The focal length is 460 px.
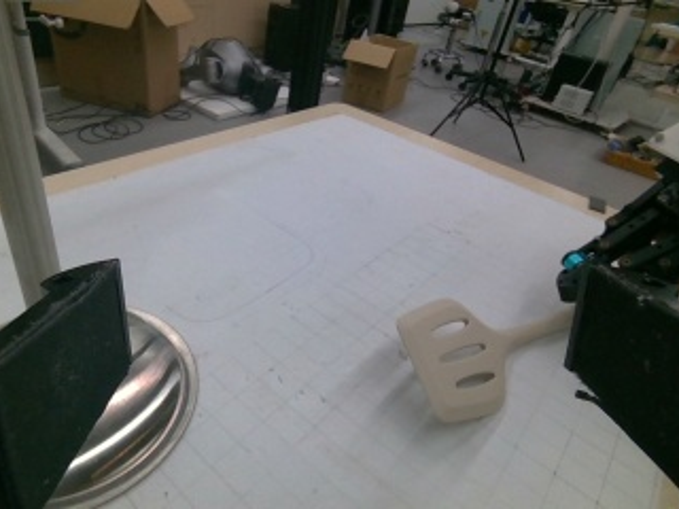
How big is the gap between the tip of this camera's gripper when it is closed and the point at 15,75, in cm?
14.7

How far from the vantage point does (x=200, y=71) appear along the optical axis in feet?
8.012

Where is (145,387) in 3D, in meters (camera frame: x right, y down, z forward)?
(-0.115, 0.079, 0.264)

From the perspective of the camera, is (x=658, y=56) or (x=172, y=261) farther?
(x=658, y=56)

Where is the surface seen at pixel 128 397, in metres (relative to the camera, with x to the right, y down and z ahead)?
(-0.122, 0.083, 0.255)

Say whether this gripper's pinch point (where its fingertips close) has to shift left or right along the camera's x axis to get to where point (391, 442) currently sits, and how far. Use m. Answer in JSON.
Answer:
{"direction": "right", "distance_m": 0.030}

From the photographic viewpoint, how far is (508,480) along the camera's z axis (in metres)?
0.269

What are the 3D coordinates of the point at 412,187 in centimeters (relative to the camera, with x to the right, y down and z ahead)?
(8.7, -8.1, 56.6)

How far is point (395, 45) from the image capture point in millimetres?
2748

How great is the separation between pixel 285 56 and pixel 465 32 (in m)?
1.632

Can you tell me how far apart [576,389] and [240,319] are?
24.4 cm

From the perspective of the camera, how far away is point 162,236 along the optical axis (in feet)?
1.295

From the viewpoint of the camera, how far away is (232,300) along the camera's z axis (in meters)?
0.345

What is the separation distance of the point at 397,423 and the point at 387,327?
8.3cm

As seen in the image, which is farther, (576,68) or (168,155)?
(576,68)

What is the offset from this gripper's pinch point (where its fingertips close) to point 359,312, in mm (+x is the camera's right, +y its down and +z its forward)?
(15, 38, 247)

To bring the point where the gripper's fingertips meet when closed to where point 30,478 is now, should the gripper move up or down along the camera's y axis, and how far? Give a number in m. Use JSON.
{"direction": "down", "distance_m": 0.021}

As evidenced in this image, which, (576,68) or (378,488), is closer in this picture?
(378,488)

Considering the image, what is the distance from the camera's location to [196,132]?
2070mm

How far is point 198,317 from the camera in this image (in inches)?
12.80

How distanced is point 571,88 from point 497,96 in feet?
1.608

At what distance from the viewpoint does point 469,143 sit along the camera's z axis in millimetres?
2685

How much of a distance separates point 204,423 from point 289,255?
0.179 meters

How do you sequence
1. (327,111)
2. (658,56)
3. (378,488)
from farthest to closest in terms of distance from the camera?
(658,56) > (327,111) > (378,488)

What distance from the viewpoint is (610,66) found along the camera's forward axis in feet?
10.747

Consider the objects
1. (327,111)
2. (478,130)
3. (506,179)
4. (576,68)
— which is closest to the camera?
(506,179)
